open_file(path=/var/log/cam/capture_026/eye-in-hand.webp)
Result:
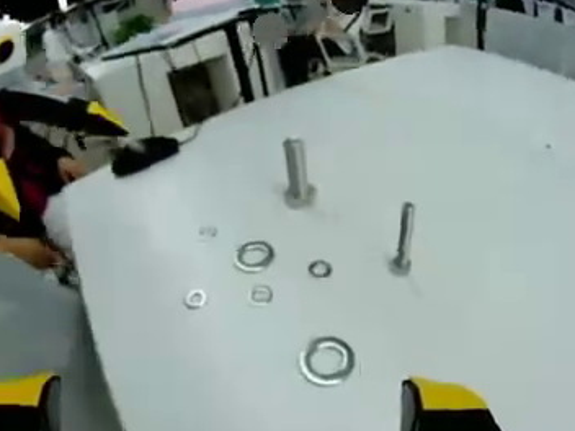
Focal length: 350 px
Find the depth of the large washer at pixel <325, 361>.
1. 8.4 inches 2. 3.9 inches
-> 1.
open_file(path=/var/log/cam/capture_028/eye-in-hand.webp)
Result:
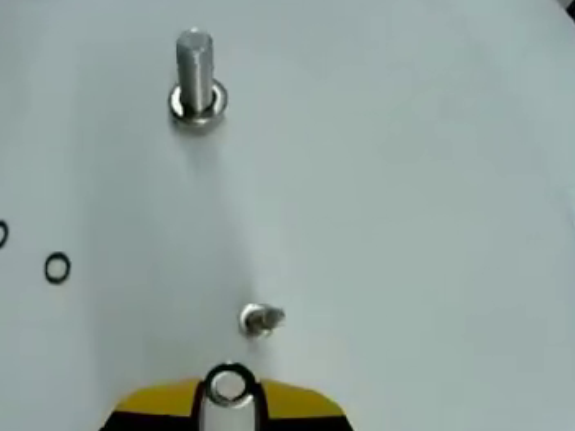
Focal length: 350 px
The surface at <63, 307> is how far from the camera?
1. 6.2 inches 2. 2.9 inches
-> 1.
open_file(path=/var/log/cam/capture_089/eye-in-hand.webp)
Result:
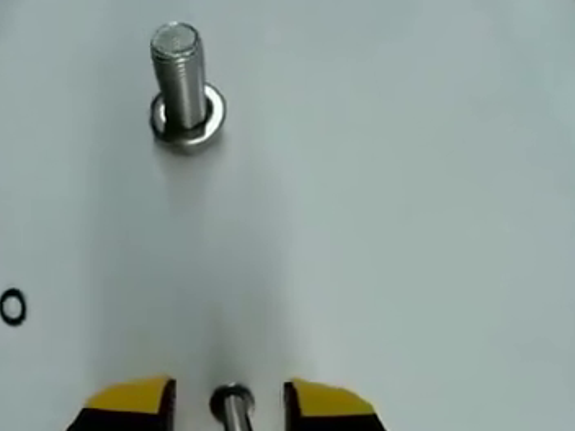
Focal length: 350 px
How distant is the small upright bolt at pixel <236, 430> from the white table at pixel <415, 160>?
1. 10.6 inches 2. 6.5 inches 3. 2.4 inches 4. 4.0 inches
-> 2.
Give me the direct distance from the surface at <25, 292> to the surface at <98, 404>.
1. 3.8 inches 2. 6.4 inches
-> 1.
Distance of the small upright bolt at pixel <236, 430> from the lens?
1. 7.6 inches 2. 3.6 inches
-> 2.
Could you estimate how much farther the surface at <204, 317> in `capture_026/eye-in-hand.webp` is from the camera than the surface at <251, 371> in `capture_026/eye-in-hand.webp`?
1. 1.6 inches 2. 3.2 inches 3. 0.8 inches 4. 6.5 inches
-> 1.
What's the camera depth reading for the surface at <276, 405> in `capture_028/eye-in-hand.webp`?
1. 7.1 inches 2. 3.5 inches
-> 2.
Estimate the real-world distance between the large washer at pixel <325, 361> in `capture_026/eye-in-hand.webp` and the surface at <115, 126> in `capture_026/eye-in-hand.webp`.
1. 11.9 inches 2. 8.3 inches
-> 1.
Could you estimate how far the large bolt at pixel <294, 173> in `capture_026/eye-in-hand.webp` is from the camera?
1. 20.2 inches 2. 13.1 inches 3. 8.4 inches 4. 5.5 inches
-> 2.
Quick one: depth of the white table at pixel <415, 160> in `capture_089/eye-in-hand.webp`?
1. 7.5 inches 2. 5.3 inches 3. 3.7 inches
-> 1.
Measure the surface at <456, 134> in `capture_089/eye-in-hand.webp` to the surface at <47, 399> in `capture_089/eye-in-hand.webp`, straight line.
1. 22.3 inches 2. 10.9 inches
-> 2.
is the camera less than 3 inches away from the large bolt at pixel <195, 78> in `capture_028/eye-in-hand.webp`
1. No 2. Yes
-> 1.
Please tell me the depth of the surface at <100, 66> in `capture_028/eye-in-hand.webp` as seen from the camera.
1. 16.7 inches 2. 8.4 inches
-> 2.
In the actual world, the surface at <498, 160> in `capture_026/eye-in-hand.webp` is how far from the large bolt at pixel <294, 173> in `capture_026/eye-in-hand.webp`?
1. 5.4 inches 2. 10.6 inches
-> 2.
